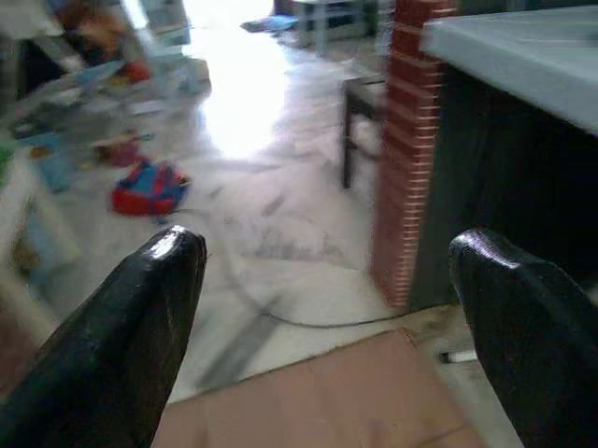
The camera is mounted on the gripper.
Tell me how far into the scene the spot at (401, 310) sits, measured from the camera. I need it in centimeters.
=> 100.8 cm
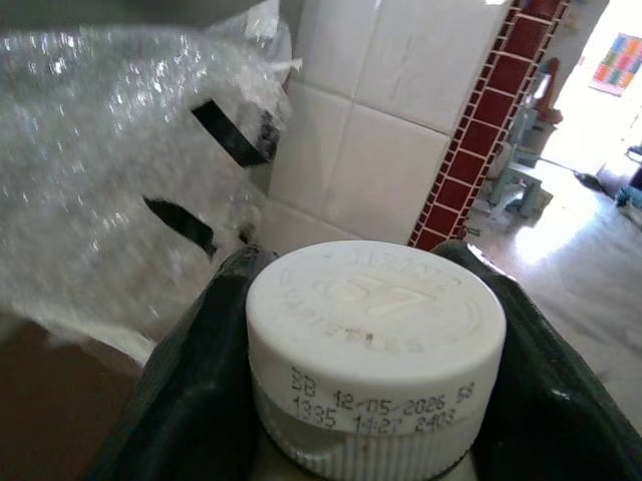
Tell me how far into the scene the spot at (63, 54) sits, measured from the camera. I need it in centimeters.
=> 22.8 cm
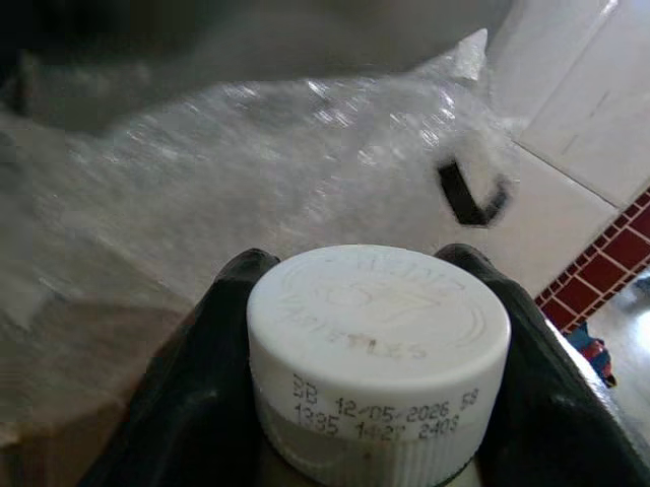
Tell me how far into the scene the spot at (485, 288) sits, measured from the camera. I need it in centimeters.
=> 6.9 cm
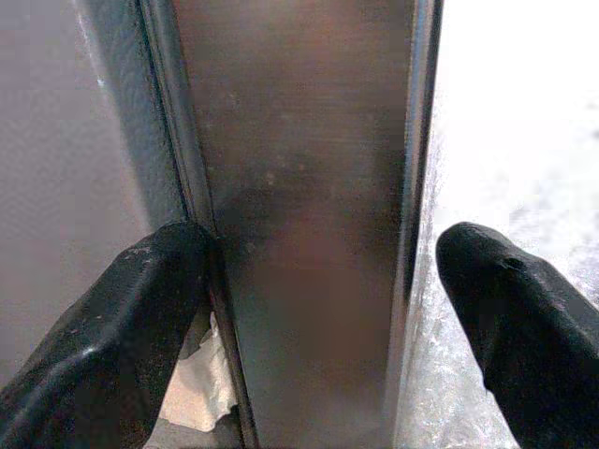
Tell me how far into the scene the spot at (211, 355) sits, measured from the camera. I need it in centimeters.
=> 11.7 cm
